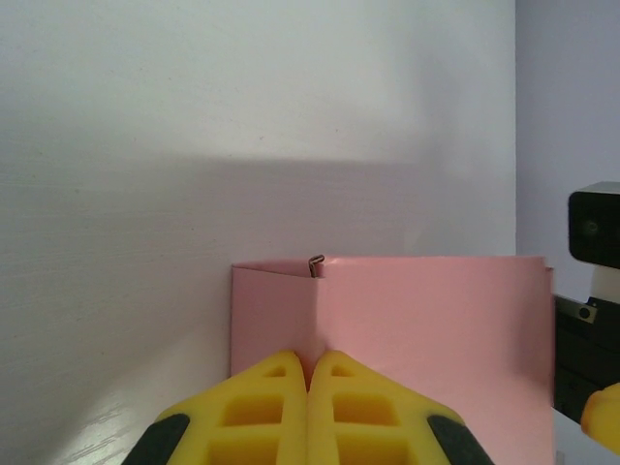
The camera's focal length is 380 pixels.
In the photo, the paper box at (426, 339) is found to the right of the gripper.
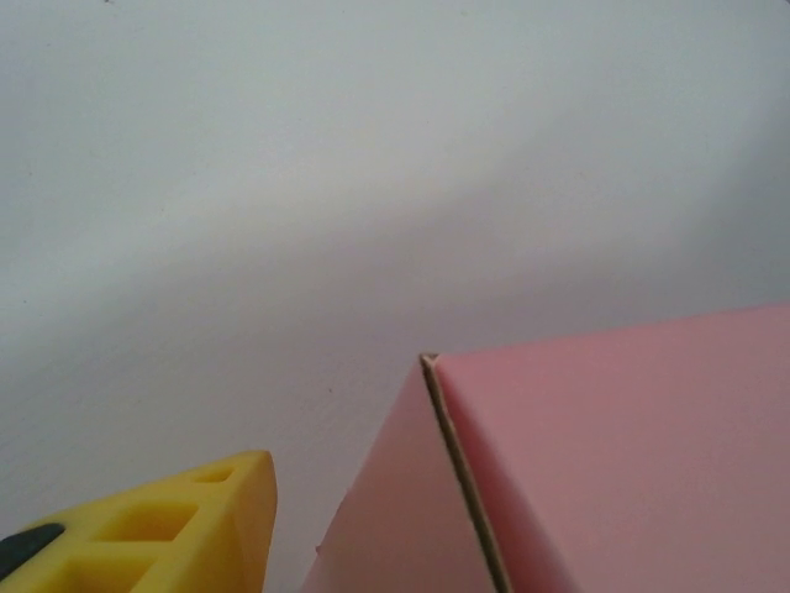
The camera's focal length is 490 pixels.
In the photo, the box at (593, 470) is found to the right of the gripper.
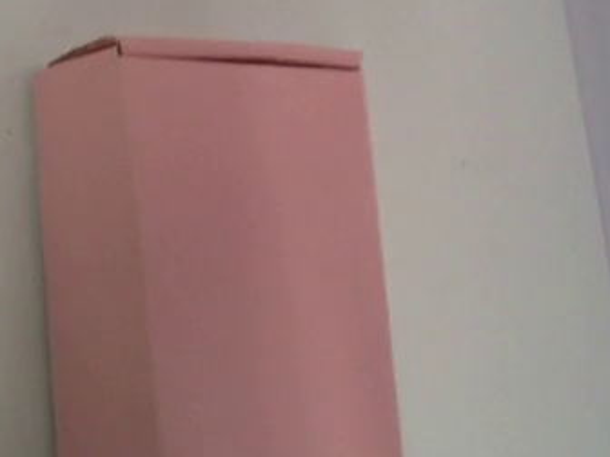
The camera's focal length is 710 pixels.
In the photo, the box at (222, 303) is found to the left of the gripper.
